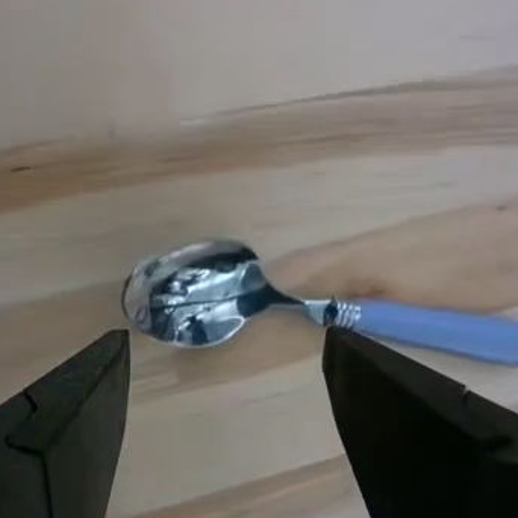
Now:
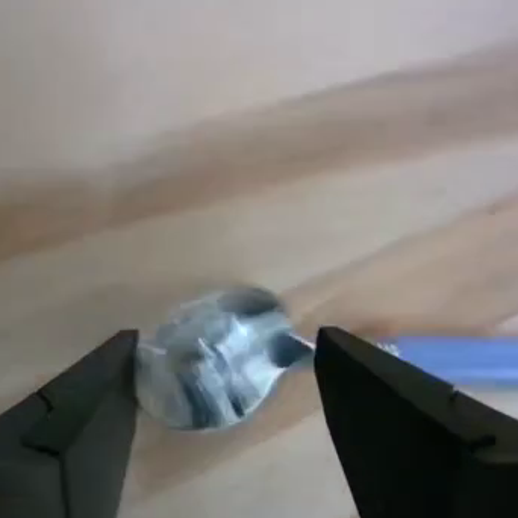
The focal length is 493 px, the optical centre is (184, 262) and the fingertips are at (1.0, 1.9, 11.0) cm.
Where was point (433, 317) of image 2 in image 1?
[431, 294]
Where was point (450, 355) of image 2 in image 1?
[428, 324]
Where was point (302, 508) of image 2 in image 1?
[281, 441]
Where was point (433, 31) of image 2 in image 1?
[457, 50]
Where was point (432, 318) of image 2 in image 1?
[429, 295]
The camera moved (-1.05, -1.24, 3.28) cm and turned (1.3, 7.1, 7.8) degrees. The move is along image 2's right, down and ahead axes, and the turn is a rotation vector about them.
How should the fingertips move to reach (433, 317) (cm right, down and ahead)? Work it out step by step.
Match in image 1: (431, 294)
Lens distortion: small
Corrected for the turn = (431, 294) rotated by (-1.3, -7.1, -7.8) degrees = (362, 275)
Shift in x = 362 − 433 = -71 px
Pixels from centre = 362 − 184 = 178 px
Depth = (focal length × move right − pixels from centre × move ahead) ÷ shift = (493 × (-1.05) − 178 × 3.28) ÷ (-71) = (-517.65 − 583.84) ÷ (-71) = -1101.49 ÷ (-71) = 15.5 cm
Right of the camera = (x − centre x) × depth ÷ focal length = (433 − 184) × 15.5 ÷ 493 = 7.8 cm
Down from the camera = (y − centre y) × depth ÷ focal length = (317 − 262) × 15.5 ÷ 493 = 1.7 cm
Offset = (right, down, depth) − fingertips = (7.8, 1.7, 15.5) − (1.0, 1.9, 11.0) = (6.8, -0.2, 4.5) cm
Between the fingers? no
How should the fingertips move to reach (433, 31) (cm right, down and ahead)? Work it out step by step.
Match in image 1: (457, 50)
Lens distortion: small
Corrected for the turn = (457, 50) rotated by (-1.3, -7.1, -7.8) degrees = (352, 45)
Shift in x = 352 − 433 = -81 px
Pixels from centre = 352 − 184 = 168 px
Depth = (focal length × move right − pixels from centre × move ahead) ÷ shift = (493 × (-1.05) − 168 × 3.28) ÷ (-81) = (-517.65 − 551.04) ÷ (-81) = -1068.69 ÷ (-81) = 13.2 cm
Right of the camera ≈ 6.8 cm
Down from the camera ≈ -6.3 cm
Offset = (right, down, depth) − fingertips = (6.8, -6.3, 13.2) − (1.0, 1.9, 11.0) = (5.8, -8.2, 2.2) cm
Between the fingers? no
